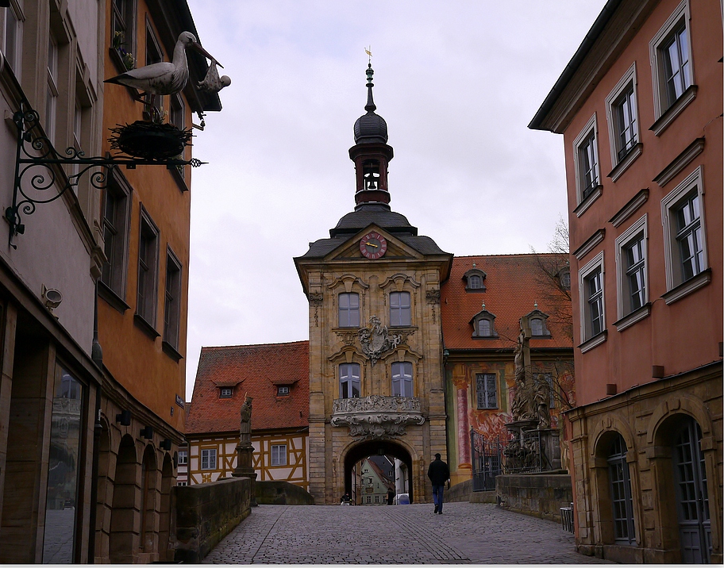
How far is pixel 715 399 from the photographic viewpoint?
11.0m

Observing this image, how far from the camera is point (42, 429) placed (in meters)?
8.40

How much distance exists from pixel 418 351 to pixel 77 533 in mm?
31835

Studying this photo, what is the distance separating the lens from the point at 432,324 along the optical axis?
41.6 m

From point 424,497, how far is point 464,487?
307 inches

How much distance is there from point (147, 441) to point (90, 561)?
142 inches

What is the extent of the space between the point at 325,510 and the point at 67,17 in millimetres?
20234

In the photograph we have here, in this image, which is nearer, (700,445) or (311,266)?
(700,445)

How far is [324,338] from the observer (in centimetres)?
4150

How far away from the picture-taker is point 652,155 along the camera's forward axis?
1352 centimetres

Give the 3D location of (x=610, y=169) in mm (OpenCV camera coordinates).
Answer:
(3873, -1785, 15297)

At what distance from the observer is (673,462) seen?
42.2 feet

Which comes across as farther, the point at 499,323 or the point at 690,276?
the point at 499,323

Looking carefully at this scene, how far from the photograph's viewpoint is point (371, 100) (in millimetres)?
53415

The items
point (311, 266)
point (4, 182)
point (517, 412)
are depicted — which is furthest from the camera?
point (311, 266)

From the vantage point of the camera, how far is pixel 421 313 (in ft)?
137

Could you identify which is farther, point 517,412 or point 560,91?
point 517,412

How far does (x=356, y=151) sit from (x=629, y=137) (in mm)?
34834

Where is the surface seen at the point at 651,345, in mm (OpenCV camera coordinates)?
(3898, 829, 13249)

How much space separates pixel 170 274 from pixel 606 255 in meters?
7.30

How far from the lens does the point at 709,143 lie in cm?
1156

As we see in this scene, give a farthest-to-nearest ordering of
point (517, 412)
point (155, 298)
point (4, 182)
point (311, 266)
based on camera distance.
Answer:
point (311, 266)
point (517, 412)
point (155, 298)
point (4, 182)

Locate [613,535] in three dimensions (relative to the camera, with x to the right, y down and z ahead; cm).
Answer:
(384, 384, 1504)
